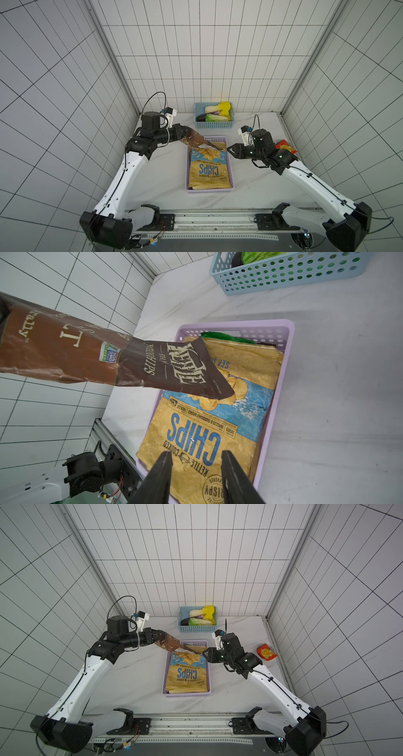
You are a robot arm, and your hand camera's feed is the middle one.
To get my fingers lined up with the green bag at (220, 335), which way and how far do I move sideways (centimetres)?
5.0 centimetres right
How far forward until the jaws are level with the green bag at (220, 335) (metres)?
~0.250 metres
